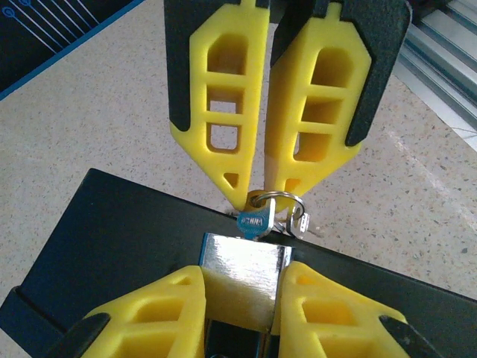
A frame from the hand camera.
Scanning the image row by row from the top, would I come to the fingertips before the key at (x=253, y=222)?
No.

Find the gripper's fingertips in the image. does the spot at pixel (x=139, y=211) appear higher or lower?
Higher.

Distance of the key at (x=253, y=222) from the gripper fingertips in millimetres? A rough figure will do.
20 millimetres.

